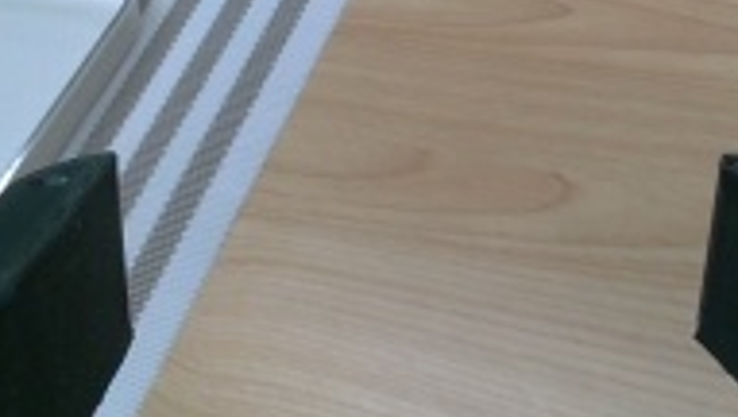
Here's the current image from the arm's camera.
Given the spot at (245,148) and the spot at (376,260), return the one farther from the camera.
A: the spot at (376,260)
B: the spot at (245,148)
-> B: the spot at (245,148)
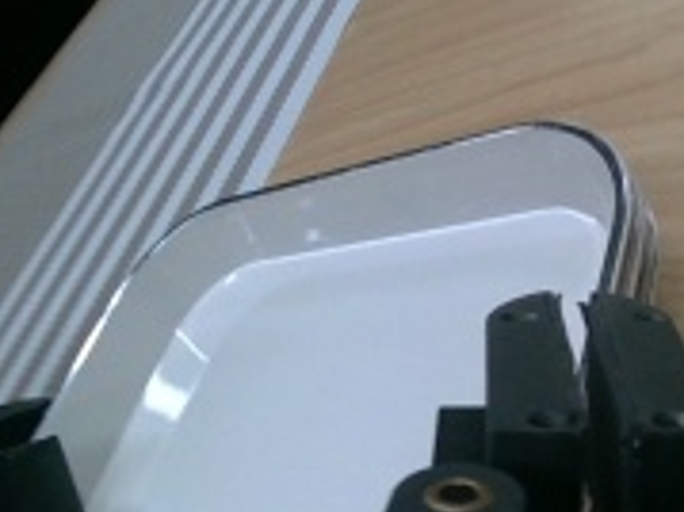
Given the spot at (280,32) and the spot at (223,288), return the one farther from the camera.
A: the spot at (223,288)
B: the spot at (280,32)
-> B: the spot at (280,32)
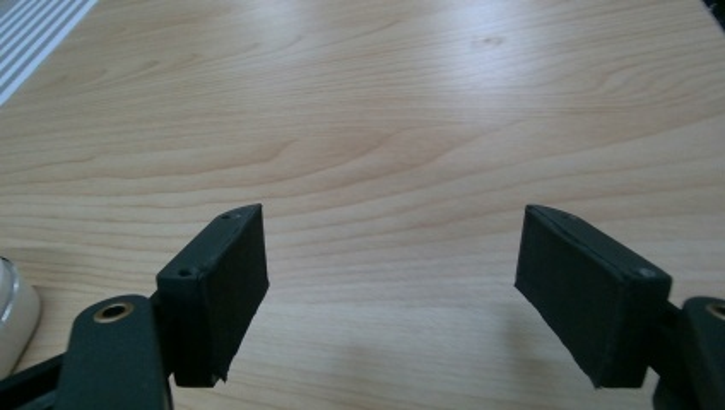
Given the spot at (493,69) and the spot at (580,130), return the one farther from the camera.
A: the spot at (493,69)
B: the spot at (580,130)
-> A: the spot at (493,69)
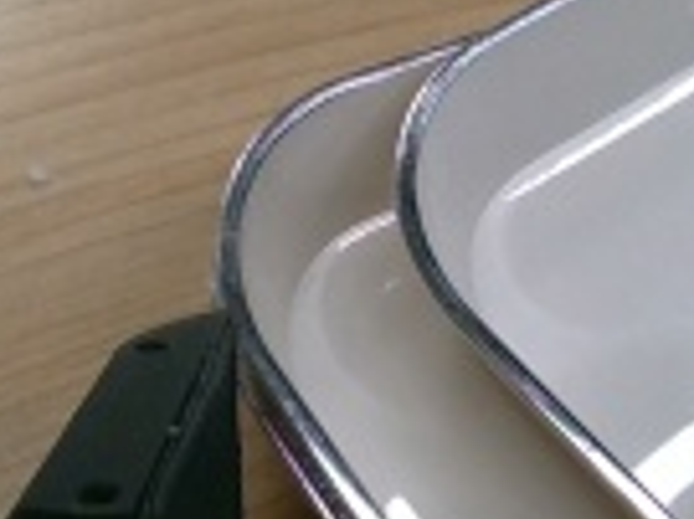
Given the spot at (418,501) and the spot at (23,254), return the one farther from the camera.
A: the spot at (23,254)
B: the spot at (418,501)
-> A: the spot at (23,254)
